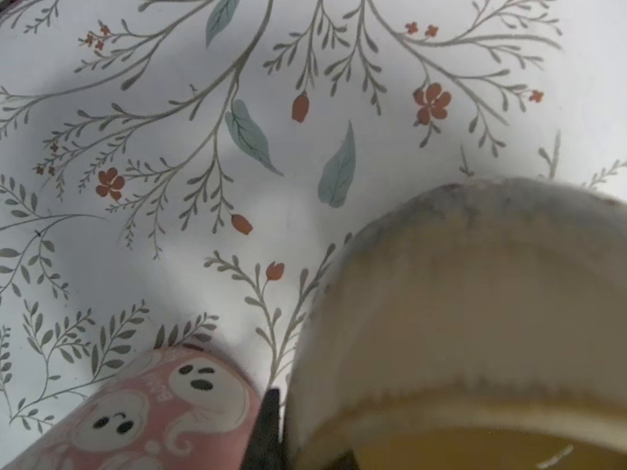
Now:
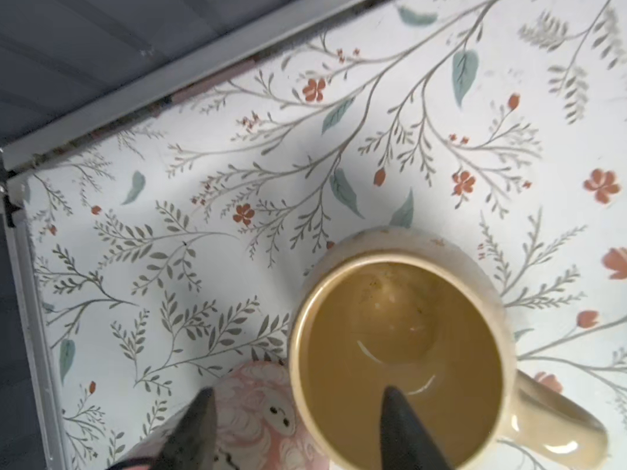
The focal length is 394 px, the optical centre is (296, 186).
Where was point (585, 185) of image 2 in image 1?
out of view
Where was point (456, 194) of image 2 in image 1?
[421, 123]
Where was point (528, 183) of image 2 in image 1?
[537, 94]
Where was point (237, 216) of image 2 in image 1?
[101, 188]
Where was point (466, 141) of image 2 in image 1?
[435, 32]
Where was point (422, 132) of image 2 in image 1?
[362, 24]
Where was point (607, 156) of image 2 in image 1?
out of view
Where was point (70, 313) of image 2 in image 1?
out of view
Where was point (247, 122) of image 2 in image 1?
[95, 39]
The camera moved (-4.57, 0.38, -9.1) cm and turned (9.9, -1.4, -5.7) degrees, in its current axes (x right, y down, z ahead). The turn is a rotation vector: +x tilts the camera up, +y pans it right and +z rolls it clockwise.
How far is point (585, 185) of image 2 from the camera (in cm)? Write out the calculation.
Same point in image 1: out of view, so can't triangulate
Estimated depth ≈ 21.7 cm
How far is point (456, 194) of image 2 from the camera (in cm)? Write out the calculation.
Same point in image 1: (421, 123)
Lens distortion: small
Corrected for the turn = (421, 123) rotated by (-9.9, 1.4, 5.7) degrees = (433, 204)
Shift in x = 433 − 456 = -23 px
Pixels from centre = 433 − 296 = 137 px
Depth = (focal length × move right − pixels from centre × move ahead) ÷ shift = (394 × (-4.57) − 137 × (-9.1)) ÷ (-23) = (-1800.58 − (-1246.7)) ÷ (-23) = -553.88 ÷ (-23) = 24.1 cm
